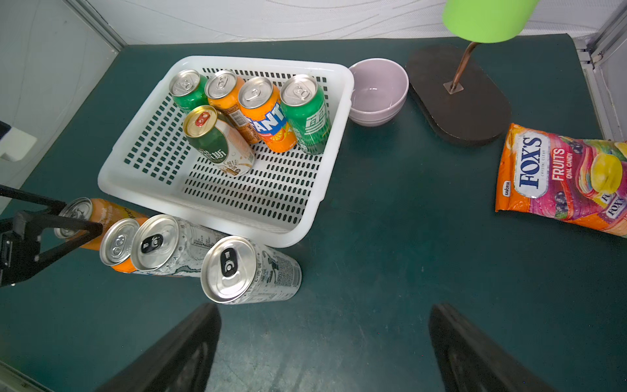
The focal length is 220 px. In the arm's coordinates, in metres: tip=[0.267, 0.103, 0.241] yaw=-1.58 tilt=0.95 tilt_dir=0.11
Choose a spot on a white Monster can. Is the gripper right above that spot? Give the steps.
White Monster can: at (247, 274)
Spot straight below the gripper: (348, 315)
Offset right in the image ≈ -0.081 m
Offset up in the image ≈ 0.030 m
Image right, in the arm's axes = (cos(yaw), sin(yaw)) = (cos(-1.58), sin(-1.58)) = (-0.009, -1.000)
Image up, in the arm's axes = (-sin(yaw), cos(yaw)) = (1.000, -0.009)
Move = offset right × image right + offset up × image up = -0.081 × (-0.009, -1.000) + 0.030 × (1.000, -0.009) = (0.031, 0.081) m
Target = tip + move = (0.267, 0.103) + (0.031, 0.081) = (0.298, 0.184) m
Distance to move = √(0.031² + 0.081²) = 0.087 m
Lined up (within 0.02 m)? 0.087 ≥ 0.02, so no
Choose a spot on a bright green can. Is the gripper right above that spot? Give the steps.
Bright green can: at (303, 105)
Spot straight below the gripper: (348, 315)
Offset right in the image ≈ -0.041 m
Offset up in the image ≈ 0.238 m
Image right, in the arm's axes = (cos(yaw), sin(yaw)) = (cos(-1.58), sin(-1.58)) = (-0.009, -1.000)
Image up, in the arm's axes = (-sin(yaw), cos(yaw)) = (1.000, -0.009)
Move = offset right × image right + offset up × image up = -0.041 × (-0.009, -1.000) + 0.238 × (1.000, -0.009) = (0.238, 0.039) m
Target = tip + move = (0.267, 0.103) + (0.238, 0.039) = (0.505, 0.142) m
Distance to move = √(0.238² + 0.039²) = 0.241 m
Lined up (within 0.02 m)? 0.241 ≥ 0.02, so no
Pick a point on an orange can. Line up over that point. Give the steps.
Orange can: at (258, 97)
Spot straight below the gripper: (348, 315)
Offset right in the image ≈ -0.110 m
Offset up in the image ≈ 0.263 m
Image right, in the arm's axes = (cos(yaw), sin(yaw)) = (cos(-1.58), sin(-1.58)) = (-0.009, -1.000)
Image up, in the arm's axes = (-sin(yaw), cos(yaw)) = (1.000, -0.009)
Move = offset right × image right + offset up × image up = -0.110 × (-0.009, -1.000) + 0.263 × (1.000, -0.009) = (0.264, 0.108) m
Target = tip + move = (0.267, 0.103) + (0.264, 0.108) = (0.531, 0.211) m
Distance to move = √(0.264² + 0.108²) = 0.285 m
Lined up to begin with (within 0.02 m)? 0.285 ≥ 0.02, so no
